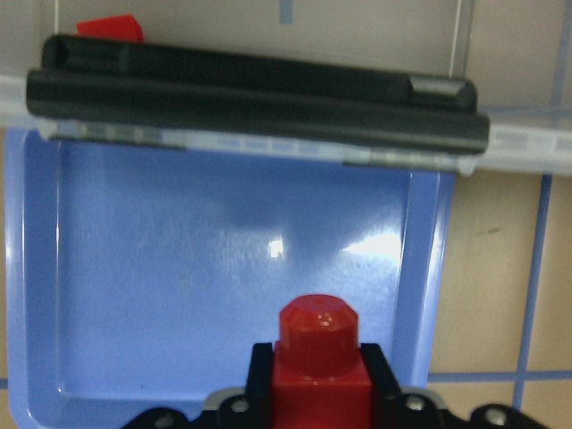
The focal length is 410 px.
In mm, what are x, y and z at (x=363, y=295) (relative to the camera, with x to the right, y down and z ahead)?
(65, 71, 363)

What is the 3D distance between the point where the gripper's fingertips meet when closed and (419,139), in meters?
0.098

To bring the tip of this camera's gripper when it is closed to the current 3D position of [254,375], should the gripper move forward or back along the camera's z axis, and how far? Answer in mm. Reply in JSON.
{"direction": "back", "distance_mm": 28}

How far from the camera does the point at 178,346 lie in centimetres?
35.0

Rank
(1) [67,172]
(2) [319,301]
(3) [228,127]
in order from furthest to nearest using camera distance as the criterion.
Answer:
(1) [67,172] > (3) [228,127] > (2) [319,301]

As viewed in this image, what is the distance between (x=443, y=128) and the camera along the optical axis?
0.550 ft

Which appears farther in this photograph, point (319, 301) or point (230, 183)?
point (230, 183)

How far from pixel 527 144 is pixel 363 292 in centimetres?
21.2

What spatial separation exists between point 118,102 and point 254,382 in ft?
0.366

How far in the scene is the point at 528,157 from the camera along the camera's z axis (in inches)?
7.16

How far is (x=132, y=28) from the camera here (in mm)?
280

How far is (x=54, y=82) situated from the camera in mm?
152

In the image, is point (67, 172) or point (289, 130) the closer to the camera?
point (289, 130)

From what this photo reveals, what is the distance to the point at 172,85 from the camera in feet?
0.517

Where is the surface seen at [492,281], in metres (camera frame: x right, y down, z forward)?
(0.185, 0.062, 0.375)

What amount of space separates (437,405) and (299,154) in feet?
0.346

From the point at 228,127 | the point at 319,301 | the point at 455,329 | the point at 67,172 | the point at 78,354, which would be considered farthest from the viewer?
the point at 455,329

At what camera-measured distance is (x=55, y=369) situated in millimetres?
339

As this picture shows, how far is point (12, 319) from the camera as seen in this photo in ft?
1.021

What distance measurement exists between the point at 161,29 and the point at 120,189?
0.413 feet

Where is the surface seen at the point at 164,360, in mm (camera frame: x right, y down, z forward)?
(-107, 124, 351)

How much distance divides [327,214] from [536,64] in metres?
0.218

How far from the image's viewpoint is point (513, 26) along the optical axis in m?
0.341

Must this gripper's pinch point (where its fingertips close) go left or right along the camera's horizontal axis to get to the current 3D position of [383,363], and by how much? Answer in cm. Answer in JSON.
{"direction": "right", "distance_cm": 2.0}

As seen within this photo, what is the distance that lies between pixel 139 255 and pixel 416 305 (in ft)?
0.766

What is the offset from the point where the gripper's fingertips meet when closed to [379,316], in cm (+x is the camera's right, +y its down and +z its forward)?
(6.8, 3.3, 20.7)
